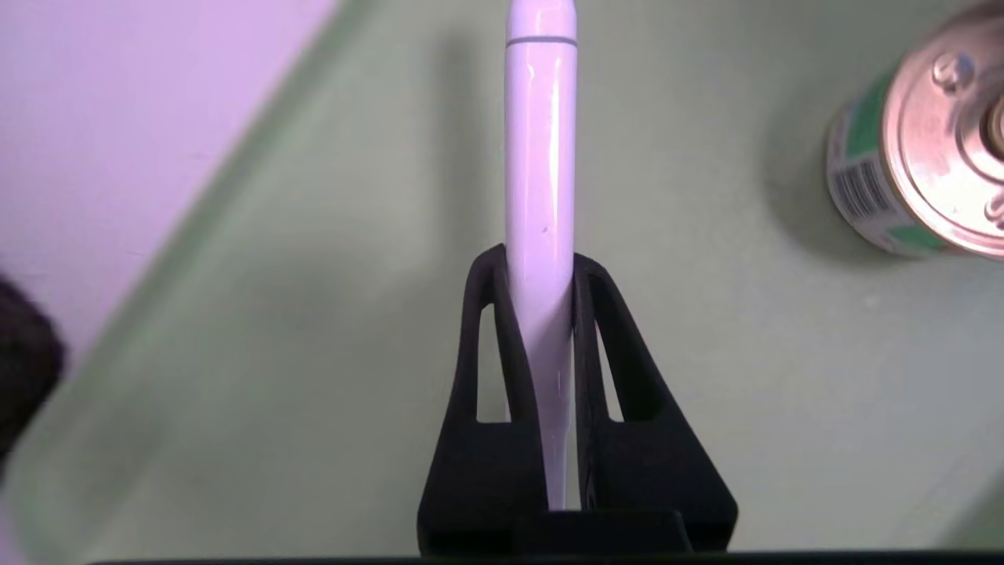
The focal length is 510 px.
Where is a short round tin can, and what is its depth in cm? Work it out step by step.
Pixel: (914, 146)
Edges: (914, 50), (914, 256)
Size in the image = 256 - 50 = 206 px
Physical size ~ 5.5 cm
Distance = focal length * physical size / size in the image = 510 * 5.5 / 206 = 13.6 cm
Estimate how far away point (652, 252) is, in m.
0.168
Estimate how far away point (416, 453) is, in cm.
17.9
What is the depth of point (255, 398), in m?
0.189
